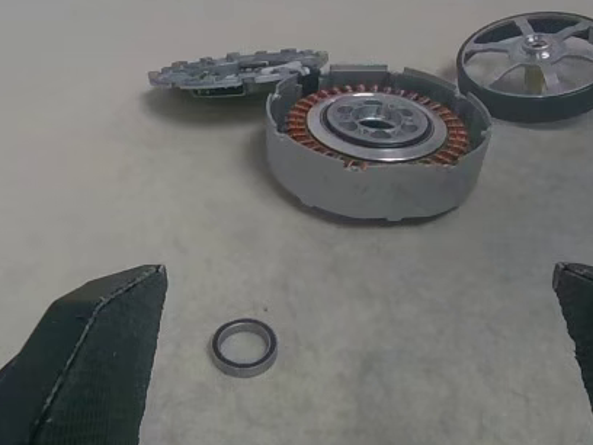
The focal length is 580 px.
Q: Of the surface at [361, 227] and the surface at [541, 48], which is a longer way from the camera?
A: the surface at [541, 48]
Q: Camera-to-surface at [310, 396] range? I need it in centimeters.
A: 14.0 centimeters
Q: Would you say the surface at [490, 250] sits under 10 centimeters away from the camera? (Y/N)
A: N
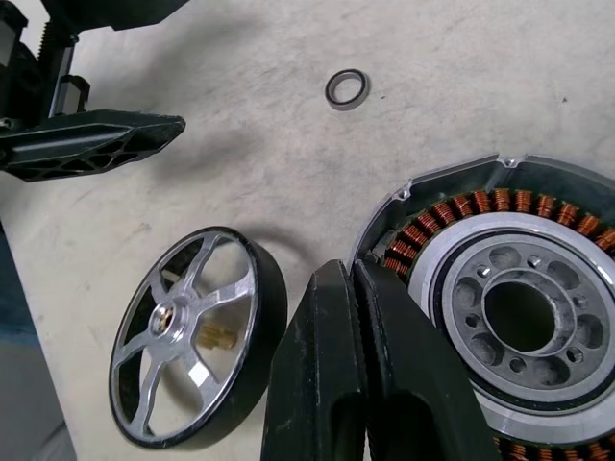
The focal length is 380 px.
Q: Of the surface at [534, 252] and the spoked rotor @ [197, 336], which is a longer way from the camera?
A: the spoked rotor @ [197, 336]
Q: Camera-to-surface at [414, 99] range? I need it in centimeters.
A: 16.7 centimeters
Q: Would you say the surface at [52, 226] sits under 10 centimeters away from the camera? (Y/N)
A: N
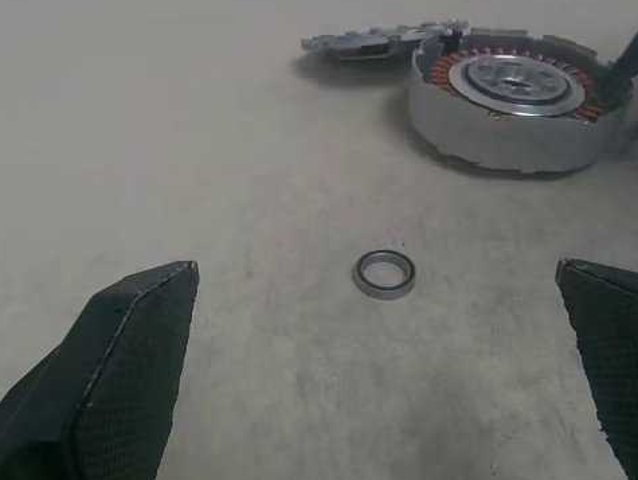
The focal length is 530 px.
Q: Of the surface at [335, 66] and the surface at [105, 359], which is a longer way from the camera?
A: the surface at [335, 66]
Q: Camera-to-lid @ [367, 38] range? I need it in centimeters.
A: 22.7 centimeters
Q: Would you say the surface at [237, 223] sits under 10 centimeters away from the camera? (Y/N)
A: N
